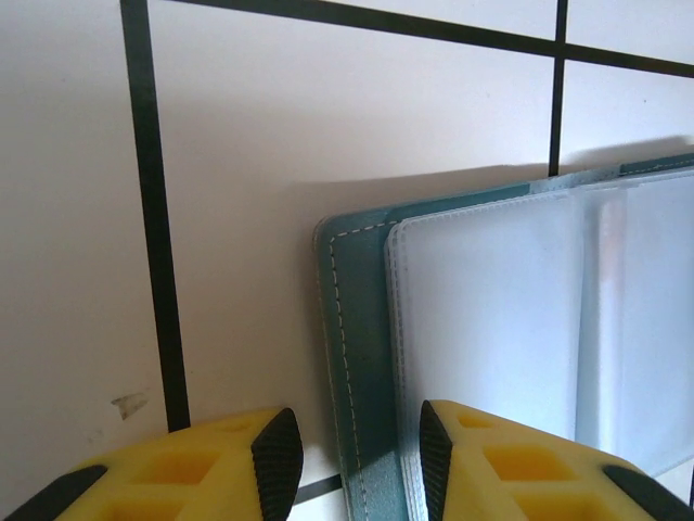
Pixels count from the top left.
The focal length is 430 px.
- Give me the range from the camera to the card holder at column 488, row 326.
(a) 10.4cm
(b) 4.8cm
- (a)
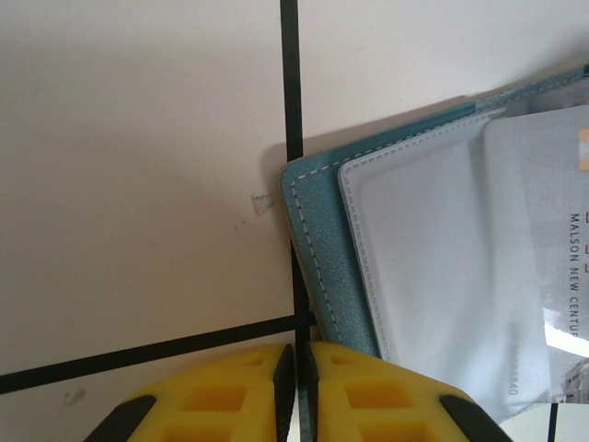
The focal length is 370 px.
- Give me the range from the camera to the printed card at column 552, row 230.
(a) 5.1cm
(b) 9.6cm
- (b)
